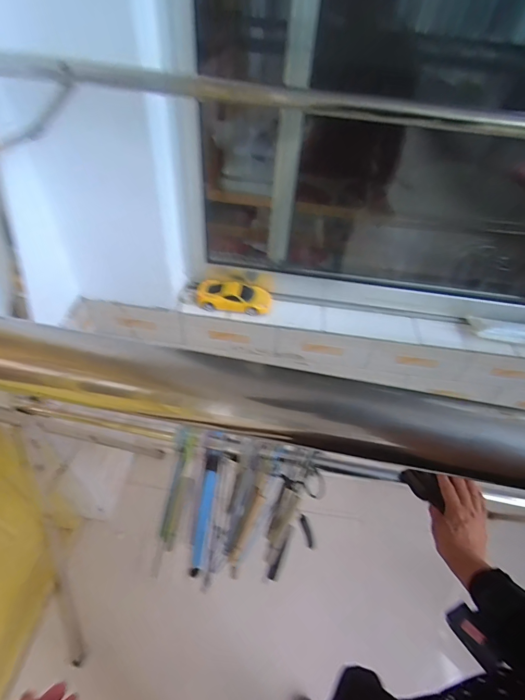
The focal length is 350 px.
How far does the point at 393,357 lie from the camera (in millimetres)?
969

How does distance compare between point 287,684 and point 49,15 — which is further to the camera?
point 287,684

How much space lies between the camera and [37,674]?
1.00 meters

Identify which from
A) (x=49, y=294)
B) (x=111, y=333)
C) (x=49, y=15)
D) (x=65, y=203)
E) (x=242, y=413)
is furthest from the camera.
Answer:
(x=242, y=413)

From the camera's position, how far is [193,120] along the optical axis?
0.70 meters

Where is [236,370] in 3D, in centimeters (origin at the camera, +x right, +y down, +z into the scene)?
(-7.7, 6.2, 105.6)

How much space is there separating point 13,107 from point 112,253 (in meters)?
0.31

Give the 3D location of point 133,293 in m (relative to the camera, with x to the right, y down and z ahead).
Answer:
(-0.339, -0.149, 0.927)

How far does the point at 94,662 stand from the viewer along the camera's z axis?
1.05 m

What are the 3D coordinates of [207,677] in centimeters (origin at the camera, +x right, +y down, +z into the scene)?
(-16.8, 98.9, 106.6)

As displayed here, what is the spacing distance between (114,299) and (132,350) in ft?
0.54

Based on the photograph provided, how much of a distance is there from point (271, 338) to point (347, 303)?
0.24 meters

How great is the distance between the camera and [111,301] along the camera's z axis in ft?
3.09

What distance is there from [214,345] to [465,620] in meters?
0.77

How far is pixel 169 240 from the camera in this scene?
32.87 inches

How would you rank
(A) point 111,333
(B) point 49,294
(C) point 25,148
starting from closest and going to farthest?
(C) point 25,148, (B) point 49,294, (A) point 111,333

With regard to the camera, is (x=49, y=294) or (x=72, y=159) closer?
(x=72, y=159)

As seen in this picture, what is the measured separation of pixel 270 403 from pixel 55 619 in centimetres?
90.0

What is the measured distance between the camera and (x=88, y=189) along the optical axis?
0.73m

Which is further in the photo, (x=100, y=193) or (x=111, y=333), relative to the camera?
(x=111, y=333)

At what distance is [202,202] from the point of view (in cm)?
84.2

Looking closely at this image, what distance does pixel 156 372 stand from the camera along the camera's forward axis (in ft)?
3.54

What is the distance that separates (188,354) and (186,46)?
703 millimetres
